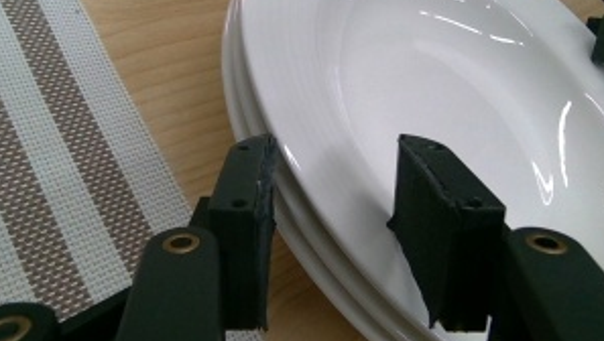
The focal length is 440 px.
What's the depth of point (513, 333) in this frame? Answer: 68 millimetres
What's the depth to point (527, 106)? Answer: 211 millimetres
Guess how far point (116, 49) is from the lens. Answer: 158 millimetres
Point (173, 187) is how far from point (501, 31)? Answer: 171 millimetres
